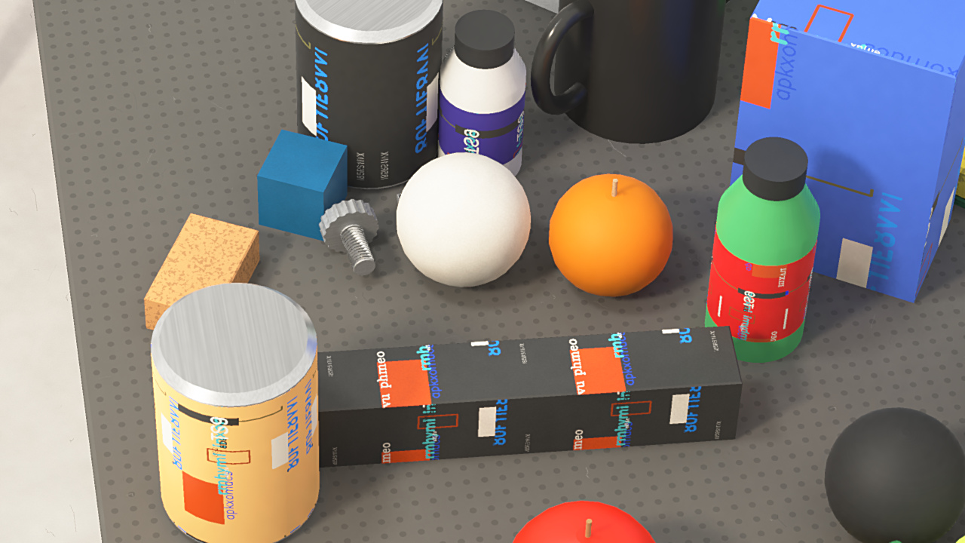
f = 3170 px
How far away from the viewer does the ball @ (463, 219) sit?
1.54 m

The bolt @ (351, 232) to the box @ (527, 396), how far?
0.15 m

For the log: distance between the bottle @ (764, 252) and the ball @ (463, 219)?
0.15 m

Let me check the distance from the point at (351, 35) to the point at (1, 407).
1.07 m

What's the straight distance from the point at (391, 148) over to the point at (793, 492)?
0.28 m

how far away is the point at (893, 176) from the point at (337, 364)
0.28 m

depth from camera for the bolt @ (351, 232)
1.59 m

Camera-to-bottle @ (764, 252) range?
1.50 m

